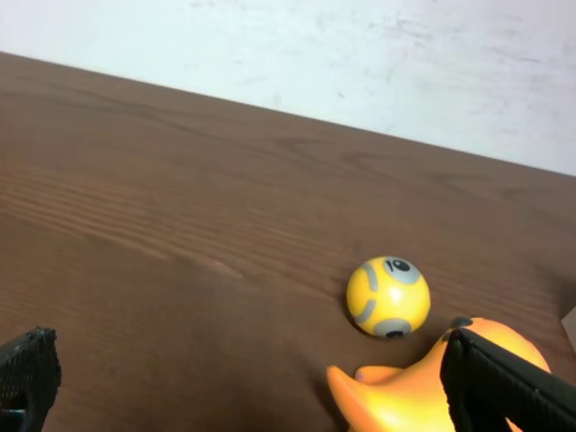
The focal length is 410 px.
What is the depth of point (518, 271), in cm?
39.1
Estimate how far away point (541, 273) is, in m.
0.392
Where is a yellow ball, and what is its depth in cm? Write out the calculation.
Location: (386, 287)
Edge pixels: (346, 297), (428, 297)
Apparent size = 428 - 346 = 82 px
Physical size ~ 5.6 cm
Depth = focal length * physical size / apparent size = 410 * 5.6 / 82 = 28.0 cm
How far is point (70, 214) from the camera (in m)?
0.366
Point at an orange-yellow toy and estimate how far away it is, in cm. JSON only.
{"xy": [392, 400], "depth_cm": 20.2}
